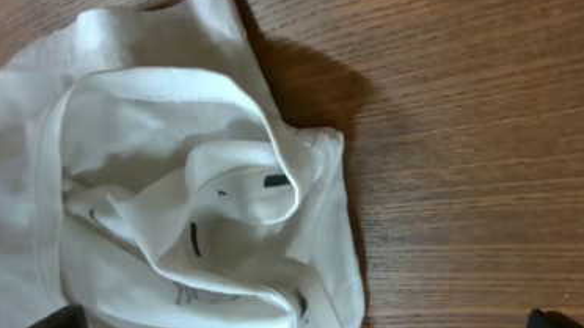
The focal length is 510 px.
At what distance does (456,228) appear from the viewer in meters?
0.193

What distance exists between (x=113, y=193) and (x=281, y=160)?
2.42 inches

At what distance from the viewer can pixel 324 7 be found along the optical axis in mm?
180

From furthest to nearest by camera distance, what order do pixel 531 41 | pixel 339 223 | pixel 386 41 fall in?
pixel 339 223, pixel 386 41, pixel 531 41

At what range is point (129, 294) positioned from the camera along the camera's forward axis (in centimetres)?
19.5

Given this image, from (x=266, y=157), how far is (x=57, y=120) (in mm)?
73

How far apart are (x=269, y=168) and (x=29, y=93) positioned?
110 millimetres

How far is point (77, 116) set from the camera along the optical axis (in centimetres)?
18.5

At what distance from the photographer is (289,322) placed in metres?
0.196

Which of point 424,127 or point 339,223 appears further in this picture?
point 339,223

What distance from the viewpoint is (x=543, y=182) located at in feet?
0.562

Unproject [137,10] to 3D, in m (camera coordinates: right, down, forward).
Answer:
(-0.059, -0.059, 0.195)

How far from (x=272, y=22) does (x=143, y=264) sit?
0.102m

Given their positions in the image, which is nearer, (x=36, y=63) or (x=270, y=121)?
(x=270, y=121)

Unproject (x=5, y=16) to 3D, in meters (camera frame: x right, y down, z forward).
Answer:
(-0.139, -0.072, 0.251)

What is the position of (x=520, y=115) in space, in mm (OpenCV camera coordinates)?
(76, -16, 166)

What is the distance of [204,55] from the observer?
0.199 metres

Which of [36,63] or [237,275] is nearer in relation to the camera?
[237,275]

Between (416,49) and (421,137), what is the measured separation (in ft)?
0.106

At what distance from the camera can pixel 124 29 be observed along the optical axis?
0.629 feet

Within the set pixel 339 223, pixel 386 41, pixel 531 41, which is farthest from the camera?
pixel 339 223

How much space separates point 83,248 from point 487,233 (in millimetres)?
149

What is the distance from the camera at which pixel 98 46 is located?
193 millimetres
